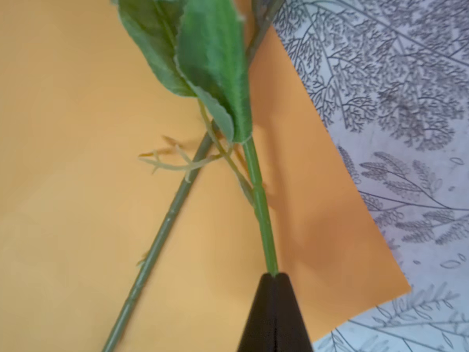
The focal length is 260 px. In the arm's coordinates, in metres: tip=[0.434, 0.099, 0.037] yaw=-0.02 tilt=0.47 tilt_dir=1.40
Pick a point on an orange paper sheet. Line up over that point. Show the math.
Orange paper sheet: at (37, 104)
Going straight down, the gripper lands at: (268, 264)
Gap right in the image ≈ -0.093 m
Gap up in the image ≈ 0.064 m
Image right, in the arm's axes = (cos(yaw), sin(yaw)) = (cos(-0.02), sin(-0.02)) = (1.000, -0.020)
Image up, in the arm's axes = (-sin(yaw), cos(yaw)) = (0.020, 1.000)
Move = gap right × image right + gap up × image up = -0.093 × (1.000, -0.020) + 0.064 × (0.020, 1.000) = (-0.092, 0.066) m
Goal = tip + move = (0.434, 0.099) + (-0.092, 0.066) = (0.342, 0.165) m
Length of the move = √((-0.092)² + 0.066²) = 0.113 m
Lined up before the move (within 0.02 m)? 0.113 ≥ 0.02, so no
